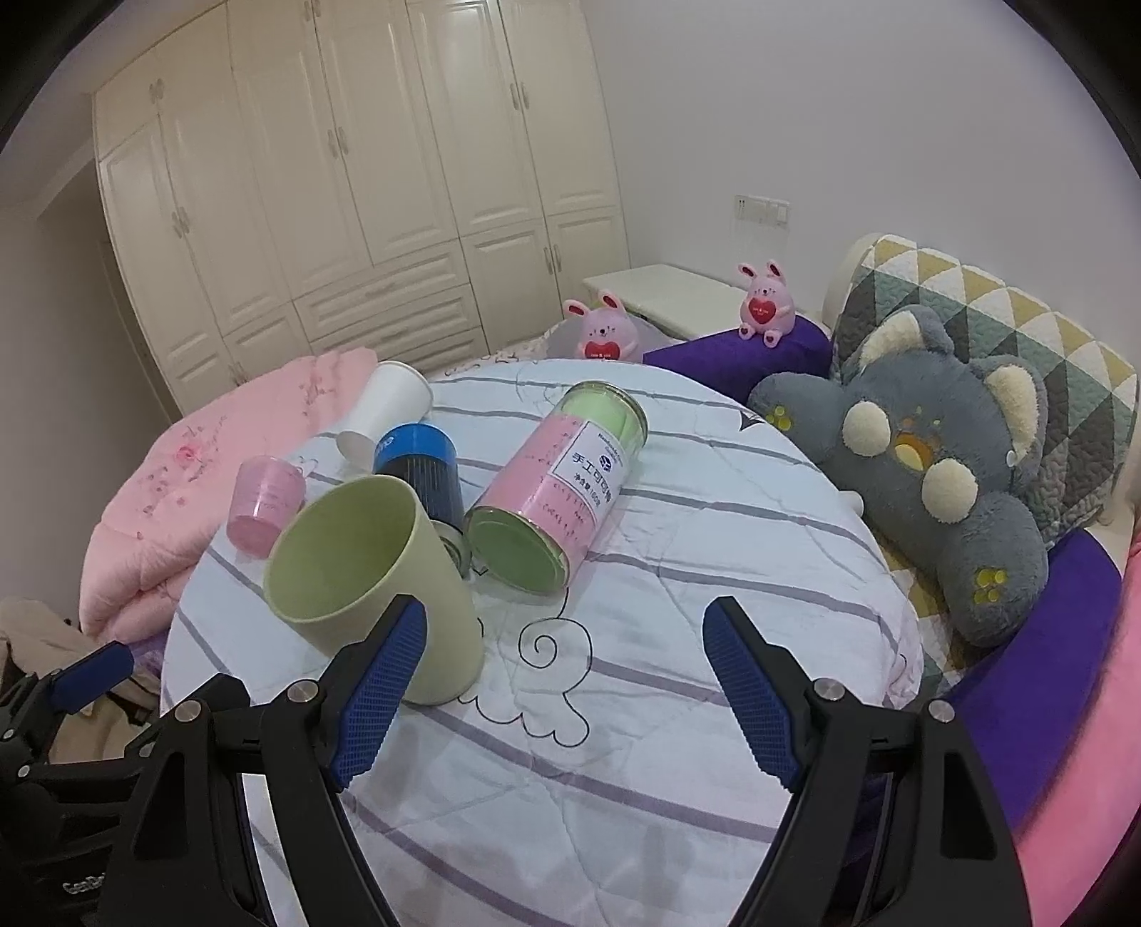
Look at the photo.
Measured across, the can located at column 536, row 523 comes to sixty-two millimetres.
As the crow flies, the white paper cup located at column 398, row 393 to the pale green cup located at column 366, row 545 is two hundred eleven millimetres.
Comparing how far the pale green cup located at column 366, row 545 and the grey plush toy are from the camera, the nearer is the pale green cup.
